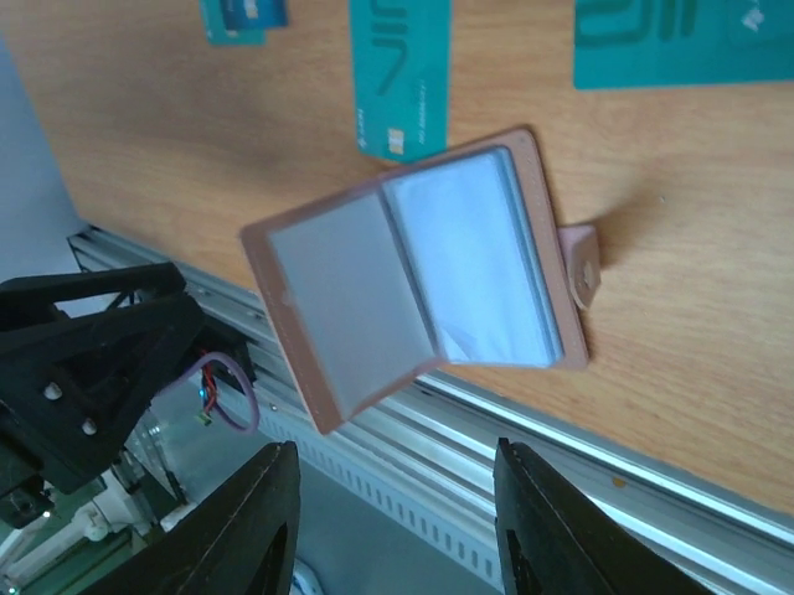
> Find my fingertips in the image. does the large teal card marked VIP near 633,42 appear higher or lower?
higher
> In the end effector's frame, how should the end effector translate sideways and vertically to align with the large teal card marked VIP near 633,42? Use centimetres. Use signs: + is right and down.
(7.3, -7.7)
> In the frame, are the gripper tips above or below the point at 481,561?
above
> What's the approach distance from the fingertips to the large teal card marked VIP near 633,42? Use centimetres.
9.8
